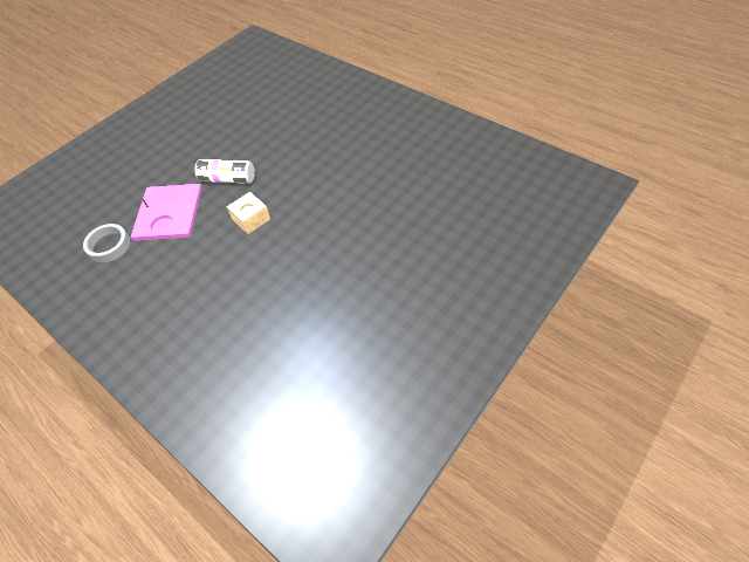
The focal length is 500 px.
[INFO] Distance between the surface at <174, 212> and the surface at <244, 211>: 18 centimeters
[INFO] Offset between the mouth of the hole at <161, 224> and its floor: 1 centimeter
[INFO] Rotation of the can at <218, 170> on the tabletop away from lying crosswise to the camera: 7 degrees
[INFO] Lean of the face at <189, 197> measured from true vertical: 90 degrees
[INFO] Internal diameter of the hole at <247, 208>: 3 centimeters
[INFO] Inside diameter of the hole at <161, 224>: 5 centimeters
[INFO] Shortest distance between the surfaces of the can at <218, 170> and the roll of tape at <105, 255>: 21 centimeters
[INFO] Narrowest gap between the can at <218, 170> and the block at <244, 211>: 6 centimeters
